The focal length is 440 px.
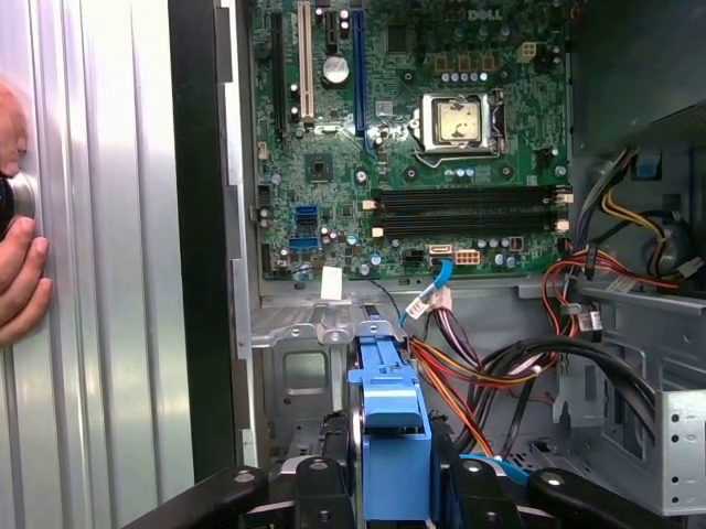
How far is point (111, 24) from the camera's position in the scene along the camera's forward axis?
349mm

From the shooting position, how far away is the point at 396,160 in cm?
34.5

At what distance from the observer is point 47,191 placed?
1.167 feet

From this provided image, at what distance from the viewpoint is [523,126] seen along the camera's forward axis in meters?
0.346

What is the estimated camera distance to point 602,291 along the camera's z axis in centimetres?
30.0

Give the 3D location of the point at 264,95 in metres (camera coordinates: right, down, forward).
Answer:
(-0.069, -0.136, 0.340)

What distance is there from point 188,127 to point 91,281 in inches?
9.49

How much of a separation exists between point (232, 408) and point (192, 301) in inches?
1.97

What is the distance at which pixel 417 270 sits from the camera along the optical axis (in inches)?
13.72

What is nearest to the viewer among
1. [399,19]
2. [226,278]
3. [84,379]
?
[226,278]

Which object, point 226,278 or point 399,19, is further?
point 399,19

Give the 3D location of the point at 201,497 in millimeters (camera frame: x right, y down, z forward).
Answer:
(-33, 50, 95)

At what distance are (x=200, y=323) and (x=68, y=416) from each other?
0.873ft

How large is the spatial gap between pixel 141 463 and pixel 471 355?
0.290 meters

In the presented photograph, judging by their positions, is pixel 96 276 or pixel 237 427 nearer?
pixel 237 427

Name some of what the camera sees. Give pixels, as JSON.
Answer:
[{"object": "cables", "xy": [498, 364]}]

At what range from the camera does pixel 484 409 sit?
30.6cm

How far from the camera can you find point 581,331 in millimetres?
324
